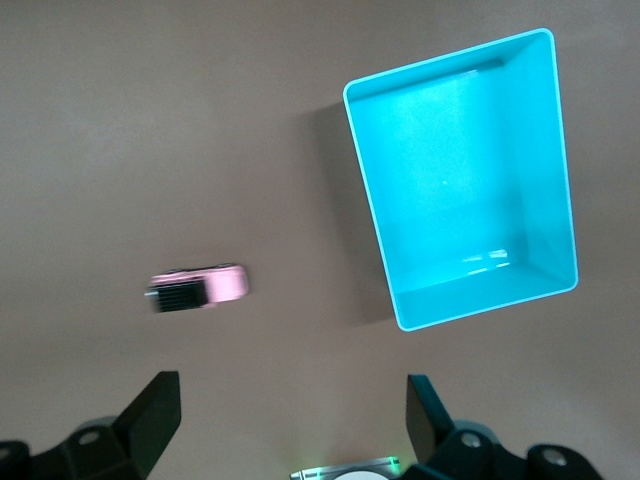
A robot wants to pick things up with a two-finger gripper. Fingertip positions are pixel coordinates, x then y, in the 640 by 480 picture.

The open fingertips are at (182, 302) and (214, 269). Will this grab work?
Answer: No

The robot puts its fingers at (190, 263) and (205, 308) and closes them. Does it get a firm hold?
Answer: Yes

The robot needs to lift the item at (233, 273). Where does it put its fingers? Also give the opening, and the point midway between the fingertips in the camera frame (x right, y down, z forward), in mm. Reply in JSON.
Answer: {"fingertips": [[192, 263], [202, 308]], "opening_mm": 74, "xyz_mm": [-191, 69, 591]}

